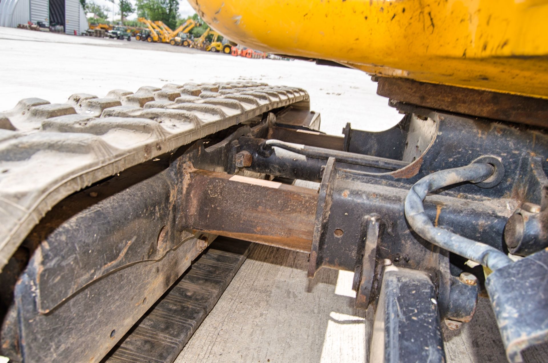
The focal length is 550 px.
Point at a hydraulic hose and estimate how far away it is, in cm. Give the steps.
Pixel: (338, 156)
Edge pixels: (263, 143), (408, 164)
Size in pixels = √((408 − 263)² + (164 − 143)²) = 147 px
True size ≈ 36.0 cm
Depth = focal length × true size / size in pixels = 550 × 36.0 / 147 = 134.7 cm
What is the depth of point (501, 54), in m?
0.86
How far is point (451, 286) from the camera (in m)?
1.01
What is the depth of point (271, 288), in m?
1.52
